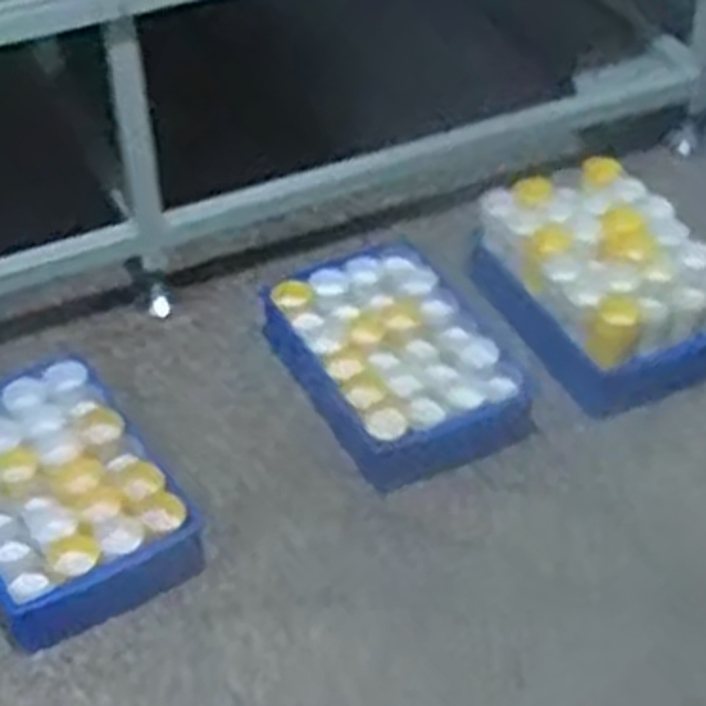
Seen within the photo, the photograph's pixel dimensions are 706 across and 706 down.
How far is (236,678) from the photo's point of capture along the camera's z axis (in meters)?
1.596

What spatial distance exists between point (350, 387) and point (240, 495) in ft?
0.709

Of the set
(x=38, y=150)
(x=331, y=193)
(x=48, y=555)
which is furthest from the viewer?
(x=331, y=193)

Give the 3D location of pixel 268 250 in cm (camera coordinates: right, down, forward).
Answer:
(-13.6, -16.6, 213.1)

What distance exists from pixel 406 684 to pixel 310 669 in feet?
0.407

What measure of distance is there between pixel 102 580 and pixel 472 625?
0.471 m

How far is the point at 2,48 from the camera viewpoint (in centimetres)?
169.9

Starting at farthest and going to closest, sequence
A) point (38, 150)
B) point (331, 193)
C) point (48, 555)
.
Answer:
1. point (331, 193)
2. point (38, 150)
3. point (48, 555)

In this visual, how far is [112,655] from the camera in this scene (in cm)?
162.0

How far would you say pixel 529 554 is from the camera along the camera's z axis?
1.712m

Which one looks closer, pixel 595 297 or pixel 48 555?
pixel 48 555

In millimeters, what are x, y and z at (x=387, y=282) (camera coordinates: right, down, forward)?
(52, -105, 1966)

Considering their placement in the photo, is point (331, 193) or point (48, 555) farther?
point (331, 193)

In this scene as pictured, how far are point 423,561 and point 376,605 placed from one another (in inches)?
3.50

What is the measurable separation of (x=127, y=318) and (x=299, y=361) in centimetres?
30.3

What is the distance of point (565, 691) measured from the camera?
5.075 ft

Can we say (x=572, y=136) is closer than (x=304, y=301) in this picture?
No

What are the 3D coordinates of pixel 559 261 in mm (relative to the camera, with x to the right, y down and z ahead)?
(299, -132, 1902)

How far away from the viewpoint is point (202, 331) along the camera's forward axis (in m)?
2.068

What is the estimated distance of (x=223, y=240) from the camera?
2.070 m

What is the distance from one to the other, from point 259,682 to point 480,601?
0.992 feet

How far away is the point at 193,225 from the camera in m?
2.008

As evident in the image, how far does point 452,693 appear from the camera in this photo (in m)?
1.560
